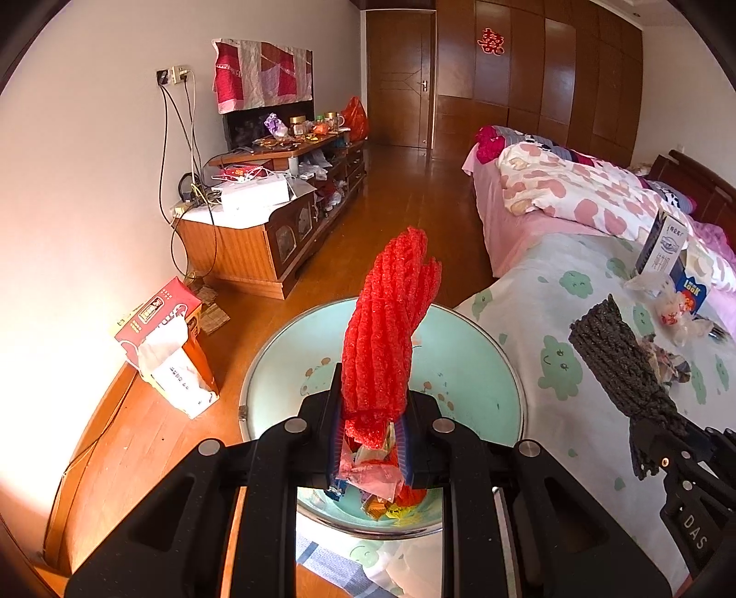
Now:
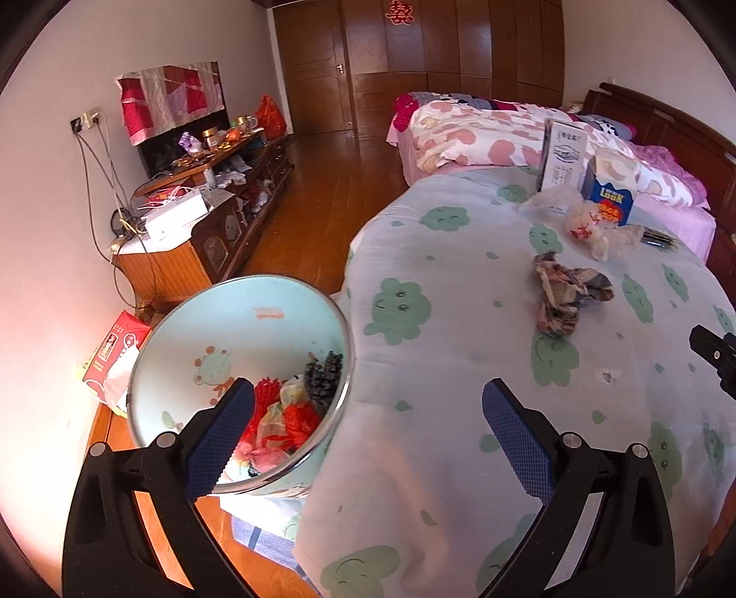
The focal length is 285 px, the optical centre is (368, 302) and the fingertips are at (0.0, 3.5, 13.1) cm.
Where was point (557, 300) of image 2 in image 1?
[660, 379]
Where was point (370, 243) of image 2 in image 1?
[523, 294]
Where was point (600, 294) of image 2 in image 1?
[680, 376]
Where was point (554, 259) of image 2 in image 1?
[653, 341]
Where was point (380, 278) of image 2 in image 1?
[542, 335]
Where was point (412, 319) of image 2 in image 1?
[571, 378]
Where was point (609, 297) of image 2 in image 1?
[685, 380]
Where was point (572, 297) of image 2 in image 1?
[668, 378]
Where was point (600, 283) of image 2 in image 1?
[684, 368]
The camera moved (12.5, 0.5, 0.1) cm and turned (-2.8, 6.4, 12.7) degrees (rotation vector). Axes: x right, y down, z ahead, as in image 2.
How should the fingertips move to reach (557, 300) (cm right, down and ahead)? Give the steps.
Match in image 1: (660, 379)
Lens distortion: too large to triangulate
Estimated depth ~ 18.4 cm
Right of the camera ~ 14.6 cm
Down from the camera ~ -0.1 cm
Offset = (right, down, depth) - fingertips = (14.6, -0.1, 18.4) - (0.0, 3.5, 13.1) = (14.6, -3.6, 5.3) cm
Between the fingers? no
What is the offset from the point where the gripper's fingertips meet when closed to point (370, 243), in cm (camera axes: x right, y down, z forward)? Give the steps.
Match in image 1: (523, 294)
Lens distortion: too large to triangulate
Estimated depth ~ 28.5 cm
Right of the camera = (x - centre x) * depth / focal length = (370 - 368) * 28.5 / 285 = 0.2 cm
Down from the camera = (y - centre y) * depth / focal length = (243 - 302) * 28.5 / 285 = -5.9 cm
Offset = (right, down, depth) - fingertips = (0.2, -5.9, 28.5) - (0.0, 3.5, 13.1) = (0.2, -9.4, 15.4) cm
Between the fingers? no
